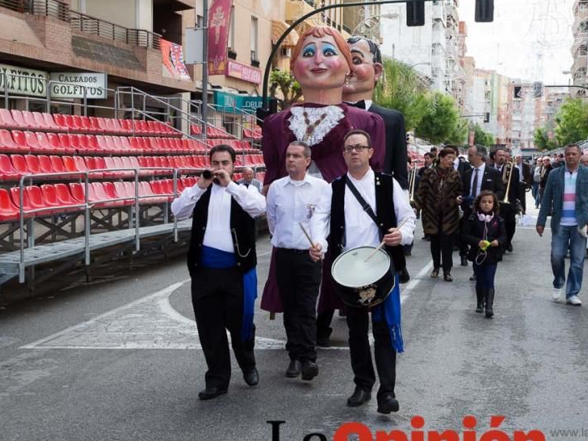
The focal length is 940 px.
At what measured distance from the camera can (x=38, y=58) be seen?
75.5ft

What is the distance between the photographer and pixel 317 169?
8.52 m

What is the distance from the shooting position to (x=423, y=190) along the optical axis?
13776mm

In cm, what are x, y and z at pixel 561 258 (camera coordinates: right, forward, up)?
(319, 1118, -45)

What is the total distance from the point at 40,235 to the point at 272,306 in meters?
8.36

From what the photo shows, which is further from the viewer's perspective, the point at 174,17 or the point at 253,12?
the point at 253,12

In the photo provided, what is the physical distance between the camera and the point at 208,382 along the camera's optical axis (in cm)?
655

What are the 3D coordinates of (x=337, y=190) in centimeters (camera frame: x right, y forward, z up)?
(29, 627, 20)

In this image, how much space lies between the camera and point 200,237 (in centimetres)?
664

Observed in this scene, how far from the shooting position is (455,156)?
14.3 meters

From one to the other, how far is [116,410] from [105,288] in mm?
6176

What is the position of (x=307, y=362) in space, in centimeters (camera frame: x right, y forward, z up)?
(10, 697, -105)

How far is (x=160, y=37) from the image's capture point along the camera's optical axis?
31828 mm

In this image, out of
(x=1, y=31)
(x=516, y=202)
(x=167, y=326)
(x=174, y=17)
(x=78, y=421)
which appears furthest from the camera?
(x=174, y=17)

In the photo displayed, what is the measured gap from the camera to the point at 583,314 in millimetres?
10322

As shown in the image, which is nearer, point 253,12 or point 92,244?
point 92,244

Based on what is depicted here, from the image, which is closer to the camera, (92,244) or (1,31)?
(92,244)

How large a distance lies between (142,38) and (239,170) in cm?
993

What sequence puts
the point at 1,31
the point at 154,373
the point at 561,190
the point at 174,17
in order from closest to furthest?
1. the point at 154,373
2. the point at 561,190
3. the point at 1,31
4. the point at 174,17

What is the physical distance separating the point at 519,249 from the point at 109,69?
13.8 meters

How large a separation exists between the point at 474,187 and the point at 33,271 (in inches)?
264

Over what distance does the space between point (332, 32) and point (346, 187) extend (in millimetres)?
3265

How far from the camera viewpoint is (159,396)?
21.6 ft
